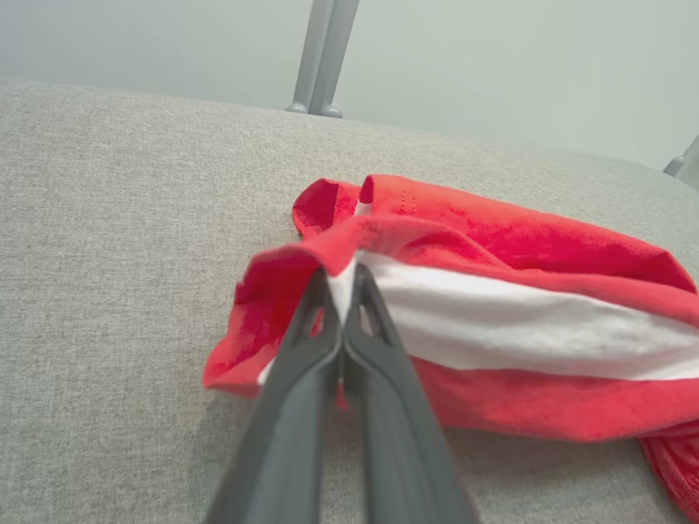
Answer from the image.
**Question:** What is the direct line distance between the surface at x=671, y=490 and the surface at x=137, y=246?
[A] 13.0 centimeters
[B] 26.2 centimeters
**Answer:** B

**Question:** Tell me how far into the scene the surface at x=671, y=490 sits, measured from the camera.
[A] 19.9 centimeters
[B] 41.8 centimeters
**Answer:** A

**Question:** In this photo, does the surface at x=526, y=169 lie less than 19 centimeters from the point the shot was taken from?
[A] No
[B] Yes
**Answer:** A

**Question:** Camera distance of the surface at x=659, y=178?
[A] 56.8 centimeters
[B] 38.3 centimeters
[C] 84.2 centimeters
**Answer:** A

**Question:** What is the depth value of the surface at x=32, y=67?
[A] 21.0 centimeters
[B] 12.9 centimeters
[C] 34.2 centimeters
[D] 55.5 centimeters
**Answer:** D

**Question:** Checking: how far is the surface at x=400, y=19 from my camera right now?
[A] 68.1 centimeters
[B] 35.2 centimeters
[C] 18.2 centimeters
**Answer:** A

